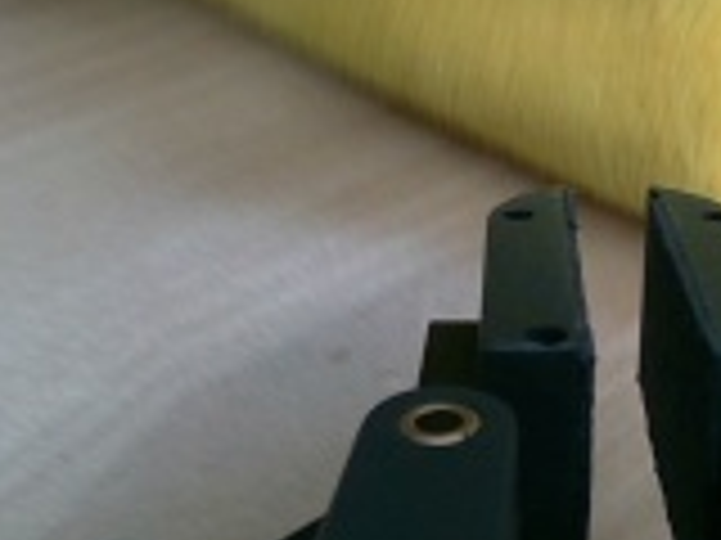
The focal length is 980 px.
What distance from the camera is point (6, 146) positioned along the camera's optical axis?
151 millimetres

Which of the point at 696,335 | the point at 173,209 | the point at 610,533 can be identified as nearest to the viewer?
the point at 696,335

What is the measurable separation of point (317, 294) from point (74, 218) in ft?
0.118

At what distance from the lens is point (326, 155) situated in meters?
0.157

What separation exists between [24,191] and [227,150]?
0.095ft

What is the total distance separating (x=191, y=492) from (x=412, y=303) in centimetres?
4.0

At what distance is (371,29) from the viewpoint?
0.162 metres

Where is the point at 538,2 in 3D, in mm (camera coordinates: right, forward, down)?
(29, 155, -44)

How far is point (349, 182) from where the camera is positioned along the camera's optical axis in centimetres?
15.5

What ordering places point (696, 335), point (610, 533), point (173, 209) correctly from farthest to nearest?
point (173, 209)
point (610, 533)
point (696, 335)

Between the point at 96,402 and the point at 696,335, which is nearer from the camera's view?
the point at 696,335

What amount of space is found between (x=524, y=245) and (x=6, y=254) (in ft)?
0.266

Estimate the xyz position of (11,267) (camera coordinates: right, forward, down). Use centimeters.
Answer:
(-4.7, 14.2, -0.1)

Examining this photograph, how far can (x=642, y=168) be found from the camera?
15.4 centimetres

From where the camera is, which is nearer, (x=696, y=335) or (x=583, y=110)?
(x=696, y=335)

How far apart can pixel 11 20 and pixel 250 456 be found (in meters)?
0.080

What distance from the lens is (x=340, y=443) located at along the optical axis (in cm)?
13.5

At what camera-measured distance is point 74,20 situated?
0.535 ft

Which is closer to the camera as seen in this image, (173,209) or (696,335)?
(696,335)

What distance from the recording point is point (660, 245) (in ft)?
0.300

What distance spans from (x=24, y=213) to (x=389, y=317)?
0.053 meters

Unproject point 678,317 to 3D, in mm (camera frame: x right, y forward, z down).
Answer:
(28, 84, 4)

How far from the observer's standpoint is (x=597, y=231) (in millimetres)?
160
